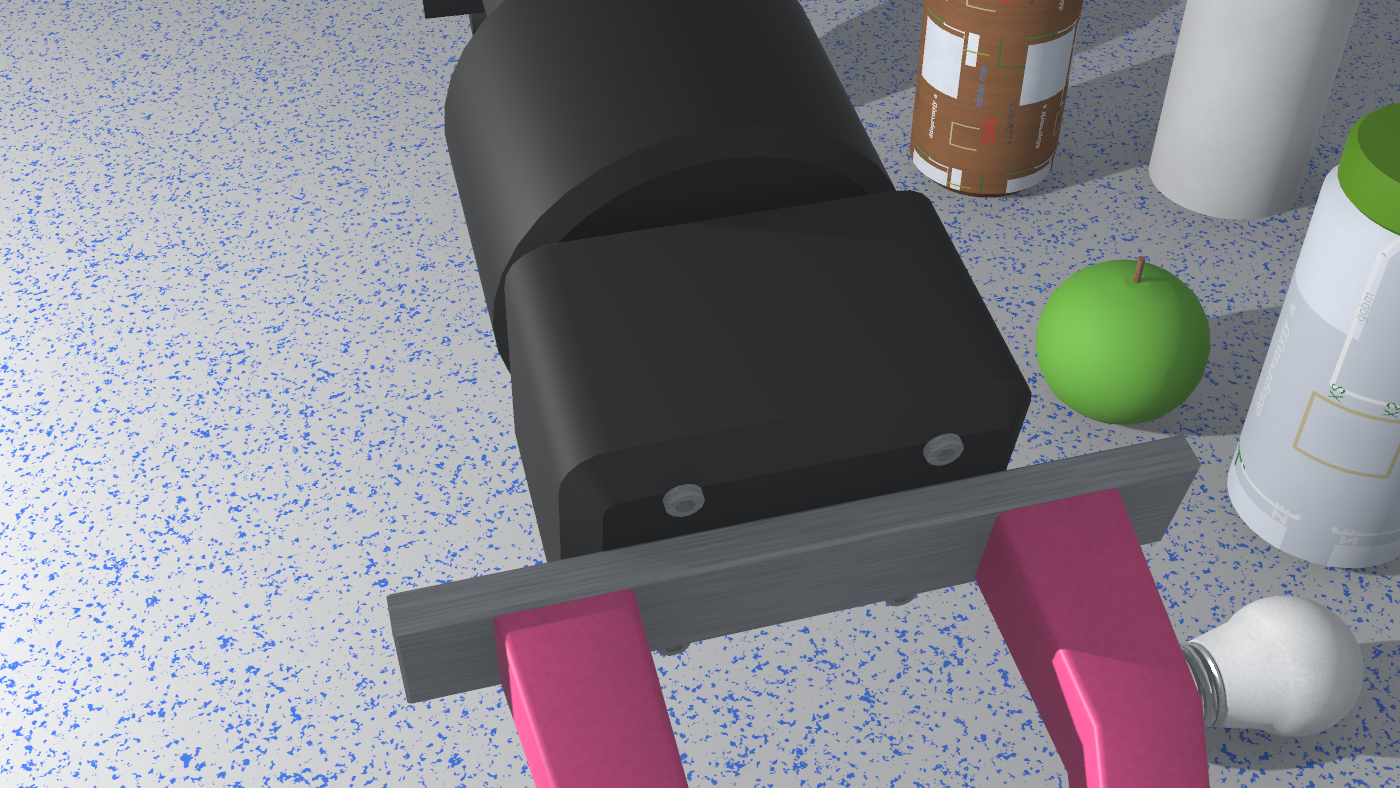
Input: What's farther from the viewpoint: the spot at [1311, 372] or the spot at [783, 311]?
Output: spot at [1311, 372]
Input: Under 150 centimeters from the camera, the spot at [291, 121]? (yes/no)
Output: Yes.
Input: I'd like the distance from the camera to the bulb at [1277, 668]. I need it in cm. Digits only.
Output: 42.3
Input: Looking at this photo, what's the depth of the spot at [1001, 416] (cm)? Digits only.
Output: 18.7
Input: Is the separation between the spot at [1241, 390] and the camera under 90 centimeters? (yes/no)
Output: Yes.
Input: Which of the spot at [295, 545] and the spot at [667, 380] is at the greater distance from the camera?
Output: spot at [295, 545]
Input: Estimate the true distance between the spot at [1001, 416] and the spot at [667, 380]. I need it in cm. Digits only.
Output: 4.3
